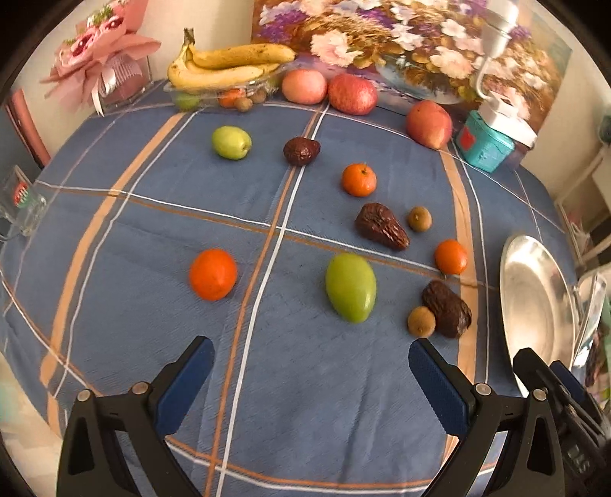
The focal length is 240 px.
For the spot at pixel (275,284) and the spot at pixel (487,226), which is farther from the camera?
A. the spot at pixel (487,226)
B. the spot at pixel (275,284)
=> A.
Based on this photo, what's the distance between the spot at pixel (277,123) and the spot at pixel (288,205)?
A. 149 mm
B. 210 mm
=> A.
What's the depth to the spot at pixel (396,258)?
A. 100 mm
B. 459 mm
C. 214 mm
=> C.
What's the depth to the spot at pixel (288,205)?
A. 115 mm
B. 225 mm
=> B.
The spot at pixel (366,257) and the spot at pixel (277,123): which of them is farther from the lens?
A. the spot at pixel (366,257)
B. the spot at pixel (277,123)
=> B.
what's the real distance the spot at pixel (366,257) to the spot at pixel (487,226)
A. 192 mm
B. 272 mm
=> A.
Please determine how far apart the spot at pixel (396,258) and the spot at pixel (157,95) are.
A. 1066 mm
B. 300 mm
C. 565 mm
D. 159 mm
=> C.
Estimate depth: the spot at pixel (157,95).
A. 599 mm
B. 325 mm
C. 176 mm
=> B.
